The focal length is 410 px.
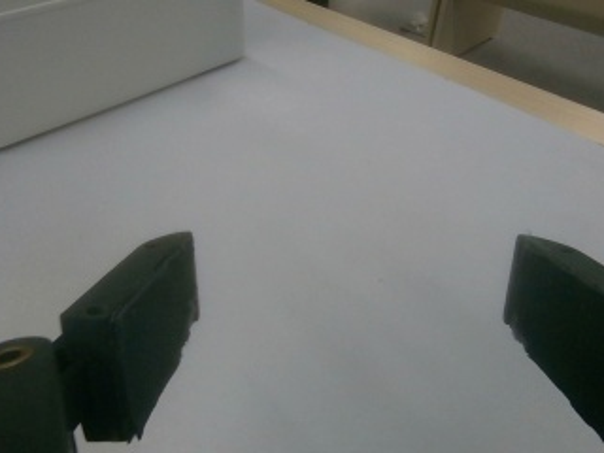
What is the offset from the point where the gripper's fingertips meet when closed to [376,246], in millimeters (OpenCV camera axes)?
(35, 6, 150)

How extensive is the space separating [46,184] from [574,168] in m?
0.403

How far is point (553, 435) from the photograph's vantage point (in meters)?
0.183

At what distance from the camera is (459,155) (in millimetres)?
325

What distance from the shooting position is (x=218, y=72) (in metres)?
0.422

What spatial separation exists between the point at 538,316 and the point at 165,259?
0.080 metres

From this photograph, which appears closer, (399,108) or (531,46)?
(399,108)

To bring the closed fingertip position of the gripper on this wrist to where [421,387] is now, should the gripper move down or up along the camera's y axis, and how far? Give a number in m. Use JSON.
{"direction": "down", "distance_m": 0.073}

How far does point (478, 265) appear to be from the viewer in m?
0.250

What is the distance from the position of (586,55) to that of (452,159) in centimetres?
217.4

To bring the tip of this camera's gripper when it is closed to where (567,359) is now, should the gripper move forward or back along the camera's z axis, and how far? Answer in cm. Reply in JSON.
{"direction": "back", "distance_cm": 3.3}

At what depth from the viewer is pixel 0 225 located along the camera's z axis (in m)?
0.280

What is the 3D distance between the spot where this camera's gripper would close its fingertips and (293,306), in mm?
128

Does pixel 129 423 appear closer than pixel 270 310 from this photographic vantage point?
Yes

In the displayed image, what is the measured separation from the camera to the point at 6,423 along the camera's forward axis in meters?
0.049

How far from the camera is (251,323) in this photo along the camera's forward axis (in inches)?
8.90

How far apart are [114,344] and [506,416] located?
0.622 feet

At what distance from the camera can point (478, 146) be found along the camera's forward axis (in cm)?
33.4

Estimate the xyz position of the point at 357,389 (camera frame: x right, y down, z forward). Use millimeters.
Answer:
(27, 80, 200)

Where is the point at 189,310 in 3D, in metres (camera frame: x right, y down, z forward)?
(-0.025, 0.019, 0.093)

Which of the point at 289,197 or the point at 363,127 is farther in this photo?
the point at 363,127

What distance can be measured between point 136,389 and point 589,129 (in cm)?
45.4

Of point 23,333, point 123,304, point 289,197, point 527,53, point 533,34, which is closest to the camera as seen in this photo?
point 123,304

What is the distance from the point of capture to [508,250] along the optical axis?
0.258 metres

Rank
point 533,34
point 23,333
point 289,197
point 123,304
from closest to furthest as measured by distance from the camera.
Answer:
point 123,304 → point 23,333 → point 289,197 → point 533,34

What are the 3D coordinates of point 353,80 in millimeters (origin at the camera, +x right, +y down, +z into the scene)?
(52, -147, 410)

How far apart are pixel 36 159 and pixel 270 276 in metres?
0.223
